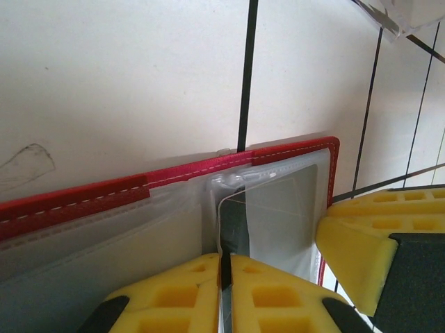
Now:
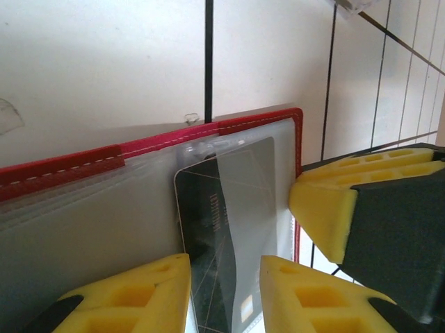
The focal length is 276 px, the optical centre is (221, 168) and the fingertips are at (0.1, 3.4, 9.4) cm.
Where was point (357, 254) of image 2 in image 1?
[391, 310]
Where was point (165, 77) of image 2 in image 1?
[200, 111]
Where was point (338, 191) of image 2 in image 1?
[375, 238]
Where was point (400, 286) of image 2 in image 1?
out of view
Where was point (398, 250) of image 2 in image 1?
[441, 313]
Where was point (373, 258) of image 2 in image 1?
[411, 317]
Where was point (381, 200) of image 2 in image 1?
[425, 255]
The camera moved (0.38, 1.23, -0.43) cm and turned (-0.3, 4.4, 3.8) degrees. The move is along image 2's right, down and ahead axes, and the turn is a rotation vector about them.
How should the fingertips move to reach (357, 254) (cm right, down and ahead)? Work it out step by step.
Match in image 1: (391, 310)
Lens distortion: small
Without the rotation = (391, 310) rotated by (0.3, -4.4, -3.8) degrees = (371, 292)
Disparity in y = 292 − 254 = 38 px
Pixels from centre = 292 − 168 = 124 px
Depth = (focal length × move down − pixels from centre × move ahead) / disparity = (276 × 1.23 − 124 × (-0.43)) / 38 = (339.48 − (-53.32)) / 38 = 392.8 / 38 = 10.3 cm
Right of the camera = (x − centre x) × depth / focal length = (357 − 221) × 10.3 / 276 = 5.1 cm
Down from the camera = (y − centre y) × depth / focal length = (254 − 168) × 10.3 / 276 = 3.2 cm
From the fingertips = (right, down, depth) − fingertips = (5.1, 3.2, 10.3) − (0.1, 3.4, 9.4) = (5.0, -0.2, 0.9) cm
Between the fingers? maybe
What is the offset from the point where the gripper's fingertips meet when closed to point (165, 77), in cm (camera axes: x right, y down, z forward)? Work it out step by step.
Match in image 1: (200, 111)
Lens distortion: small
Without the rotation = (200, 111) rotated by (0.3, -4.4, -3.8) degrees = (175, 111)
Disparity in y = 111 − 77 = 34 px
Pixels from centre = 111 − 168 = -57 px
Depth = (focal length × move down − pixels from centre × move ahead) / disparity = (276 × 1.23 − (-57) × (-0.43)) / 34 = (339.48 − 24.51) / 34 = 314.97 / 34 = 9.3 cm
Right of the camera = (x − centre x) × depth / focal length = (165 − 221) × 9.3 / 276 = -1.9 cm
Down from the camera = (y − centre y) × depth / focal length = (77 − 168) × 9.3 / 276 = -3.1 cm
From the fingertips = (right, down, depth) − fingertips = (-1.9, -3.1, 9.3) − (0.1, 3.4, 9.4) = (-2.0, -6.5, -0.1) cm
Between the fingers? no
